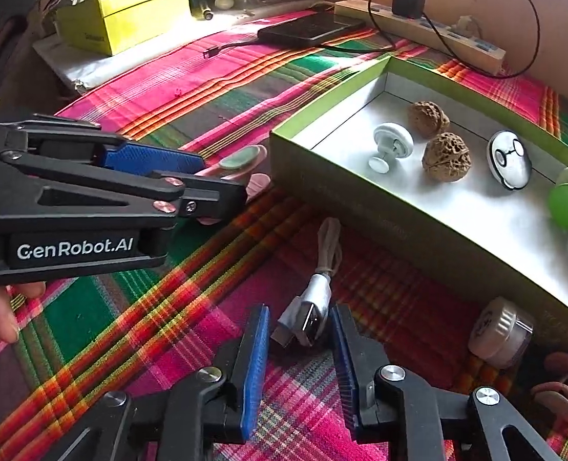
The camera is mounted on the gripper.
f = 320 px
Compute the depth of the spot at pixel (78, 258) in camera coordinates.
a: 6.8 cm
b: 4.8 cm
a

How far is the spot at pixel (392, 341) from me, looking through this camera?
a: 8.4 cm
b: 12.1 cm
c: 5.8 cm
b

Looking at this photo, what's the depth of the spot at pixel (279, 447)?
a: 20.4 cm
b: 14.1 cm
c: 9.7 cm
c

